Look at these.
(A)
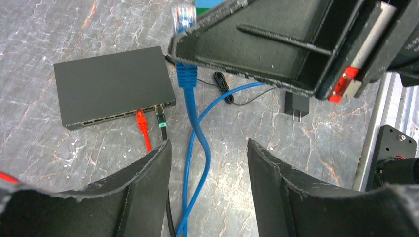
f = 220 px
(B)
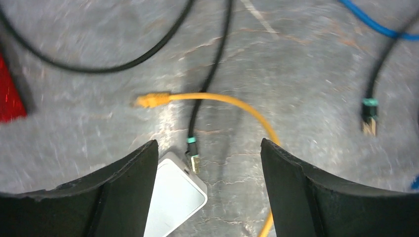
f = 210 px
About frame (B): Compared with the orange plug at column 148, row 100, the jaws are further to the right in the image.
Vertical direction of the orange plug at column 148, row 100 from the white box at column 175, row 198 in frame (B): up
